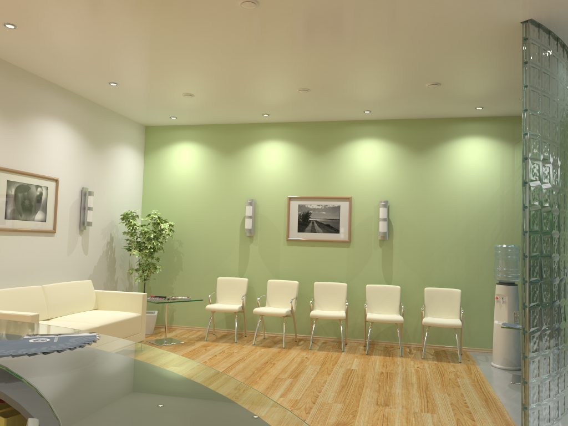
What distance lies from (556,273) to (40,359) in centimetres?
425

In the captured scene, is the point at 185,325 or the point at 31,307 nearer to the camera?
the point at 31,307

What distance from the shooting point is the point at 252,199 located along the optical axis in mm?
7790

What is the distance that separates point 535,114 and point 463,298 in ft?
11.8

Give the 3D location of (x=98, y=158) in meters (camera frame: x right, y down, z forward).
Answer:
(-2.67, -0.78, 7.08)

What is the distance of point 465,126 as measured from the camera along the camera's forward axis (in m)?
7.15

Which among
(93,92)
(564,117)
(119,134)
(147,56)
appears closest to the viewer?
(564,117)

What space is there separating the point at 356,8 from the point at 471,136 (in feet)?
12.6

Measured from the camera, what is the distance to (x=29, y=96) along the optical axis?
18.9 ft

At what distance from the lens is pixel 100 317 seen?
5732 mm

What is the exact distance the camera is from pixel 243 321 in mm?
7733

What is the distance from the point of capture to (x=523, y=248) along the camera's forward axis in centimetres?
399

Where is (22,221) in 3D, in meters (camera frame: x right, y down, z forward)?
(-3.02, 0.10, 5.67)

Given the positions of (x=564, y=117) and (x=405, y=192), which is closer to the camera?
(x=564, y=117)

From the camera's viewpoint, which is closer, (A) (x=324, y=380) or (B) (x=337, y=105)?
(A) (x=324, y=380)

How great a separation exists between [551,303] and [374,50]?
2798mm

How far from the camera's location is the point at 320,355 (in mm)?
6379

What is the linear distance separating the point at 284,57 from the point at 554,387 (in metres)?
3.94

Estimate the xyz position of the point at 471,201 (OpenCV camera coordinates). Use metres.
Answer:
(2.70, -0.17, 7.06)

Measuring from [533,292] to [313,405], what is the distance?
2.11m

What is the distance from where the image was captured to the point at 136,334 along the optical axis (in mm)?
6177

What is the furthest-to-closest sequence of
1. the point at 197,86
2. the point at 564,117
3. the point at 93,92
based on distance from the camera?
the point at 93,92 → the point at 197,86 → the point at 564,117

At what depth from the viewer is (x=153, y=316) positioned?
7.38 metres
